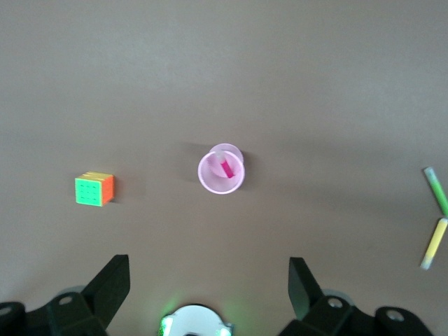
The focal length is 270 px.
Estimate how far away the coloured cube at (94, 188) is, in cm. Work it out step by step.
True span ≈ 8.3 cm
Edges: (94, 171), (94, 205)
Span in pixels = 205 − 171 = 34 px
Distance from the camera = focal length × true span ÷ span in pixels = 270 × 8.3 ÷ 34 = 65.9 cm
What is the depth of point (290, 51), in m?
0.552
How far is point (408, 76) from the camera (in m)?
0.546
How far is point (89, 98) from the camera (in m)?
0.612
